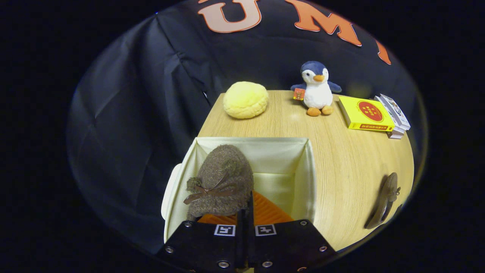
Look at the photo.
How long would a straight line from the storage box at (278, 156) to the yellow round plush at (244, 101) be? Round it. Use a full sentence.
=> Between the storage box at (278, 156) and the yellow round plush at (244, 101), the distance is 25 centimetres.
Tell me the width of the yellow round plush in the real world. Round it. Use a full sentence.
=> The yellow round plush measures 15 centimetres across.
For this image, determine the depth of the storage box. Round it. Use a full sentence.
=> The storage box appears at a camera distance of 21 centimetres.
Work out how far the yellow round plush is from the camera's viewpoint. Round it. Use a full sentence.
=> The camera's distance to the yellow round plush comes out to 37 centimetres.
